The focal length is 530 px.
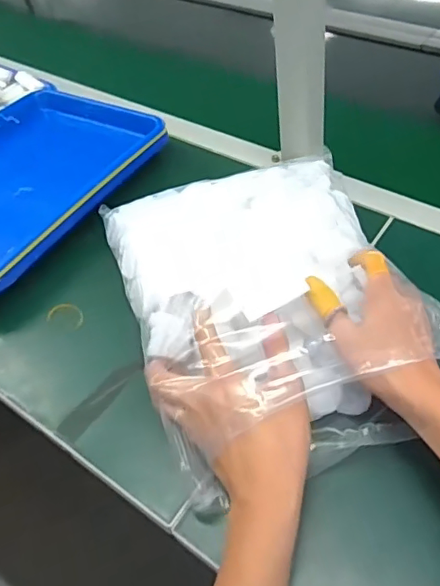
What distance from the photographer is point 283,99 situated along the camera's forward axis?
0.567 meters

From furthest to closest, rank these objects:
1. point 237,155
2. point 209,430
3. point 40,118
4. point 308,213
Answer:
point 40,118 → point 237,155 → point 308,213 → point 209,430

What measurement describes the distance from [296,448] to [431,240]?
294mm

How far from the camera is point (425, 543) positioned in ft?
1.320

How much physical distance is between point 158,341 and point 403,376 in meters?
0.211

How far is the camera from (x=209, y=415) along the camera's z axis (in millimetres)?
412

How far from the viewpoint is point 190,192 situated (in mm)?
554

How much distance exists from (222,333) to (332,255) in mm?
125

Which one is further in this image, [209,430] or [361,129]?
[361,129]

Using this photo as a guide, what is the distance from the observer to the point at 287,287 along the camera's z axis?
0.467 m

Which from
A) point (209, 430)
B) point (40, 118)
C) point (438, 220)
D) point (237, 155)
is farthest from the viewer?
point (40, 118)

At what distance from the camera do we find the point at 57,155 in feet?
2.629

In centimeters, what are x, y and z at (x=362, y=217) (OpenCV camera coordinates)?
(16.7, -8.9, 59.6)

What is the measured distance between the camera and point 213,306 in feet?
1.549

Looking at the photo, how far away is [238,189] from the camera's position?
0.544 metres

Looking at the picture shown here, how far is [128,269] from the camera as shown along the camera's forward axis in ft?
1.715

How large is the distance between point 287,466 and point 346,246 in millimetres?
209

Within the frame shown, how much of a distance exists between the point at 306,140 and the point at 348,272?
0.200m

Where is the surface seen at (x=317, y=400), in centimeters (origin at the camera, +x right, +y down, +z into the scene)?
(8.1, 8.6, 44.2)

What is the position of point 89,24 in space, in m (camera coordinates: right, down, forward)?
(-0.540, -1.126, 2.154)

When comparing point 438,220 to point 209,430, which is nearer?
point 209,430

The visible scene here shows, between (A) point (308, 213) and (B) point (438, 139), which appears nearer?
(A) point (308, 213)

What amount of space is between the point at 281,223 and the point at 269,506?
0.853ft
